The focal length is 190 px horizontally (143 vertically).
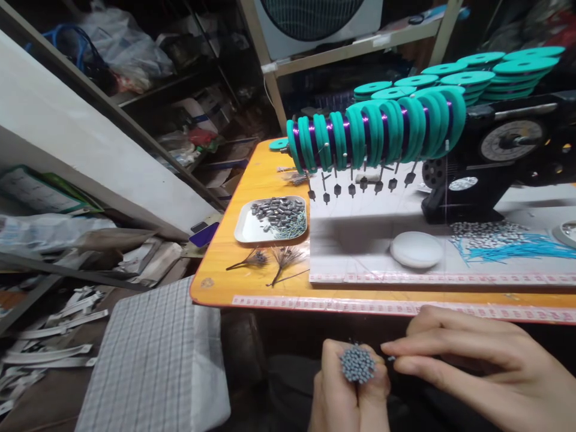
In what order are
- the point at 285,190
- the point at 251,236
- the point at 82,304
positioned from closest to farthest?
1. the point at 251,236
2. the point at 285,190
3. the point at 82,304

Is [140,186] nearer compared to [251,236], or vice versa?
[251,236]

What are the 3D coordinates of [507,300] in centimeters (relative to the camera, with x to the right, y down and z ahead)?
(24.4, 12.4, 21.4)

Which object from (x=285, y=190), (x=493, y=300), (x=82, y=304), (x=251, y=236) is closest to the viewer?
(x=493, y=300)

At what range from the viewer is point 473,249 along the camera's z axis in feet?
0.803

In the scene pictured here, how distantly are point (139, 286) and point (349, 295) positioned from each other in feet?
3.265

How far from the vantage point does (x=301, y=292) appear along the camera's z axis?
26.5 cm

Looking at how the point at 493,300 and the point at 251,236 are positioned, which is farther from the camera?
the point at 251,236

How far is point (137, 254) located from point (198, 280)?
731 mm

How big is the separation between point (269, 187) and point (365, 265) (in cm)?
30.7

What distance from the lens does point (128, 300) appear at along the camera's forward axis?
0.554m

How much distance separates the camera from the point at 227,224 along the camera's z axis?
15.80 inches

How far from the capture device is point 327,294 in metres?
0.252

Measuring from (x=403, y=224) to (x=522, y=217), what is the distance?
0.149 metres

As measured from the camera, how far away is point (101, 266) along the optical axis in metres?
0.851

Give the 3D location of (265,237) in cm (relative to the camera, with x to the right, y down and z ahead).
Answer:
(-4.2, 5.1, 35.2)

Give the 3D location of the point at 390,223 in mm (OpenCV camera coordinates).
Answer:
(160, 16, 297)

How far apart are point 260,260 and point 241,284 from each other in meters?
0.056

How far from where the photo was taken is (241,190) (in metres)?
0.479

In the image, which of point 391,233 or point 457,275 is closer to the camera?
point 457,275

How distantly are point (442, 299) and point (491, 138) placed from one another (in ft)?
0.770

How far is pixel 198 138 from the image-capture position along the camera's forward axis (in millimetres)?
1113

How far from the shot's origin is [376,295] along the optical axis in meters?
0.235
